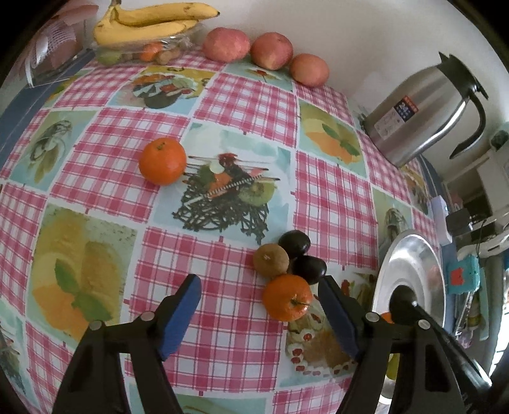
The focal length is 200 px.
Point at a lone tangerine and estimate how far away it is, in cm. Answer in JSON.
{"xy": [162, 160], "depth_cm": 12.5}
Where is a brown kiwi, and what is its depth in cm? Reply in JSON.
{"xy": [270, 260], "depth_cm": 13.6}
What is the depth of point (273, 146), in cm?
20.0
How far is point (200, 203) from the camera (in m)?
0.155
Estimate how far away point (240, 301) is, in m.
0.140
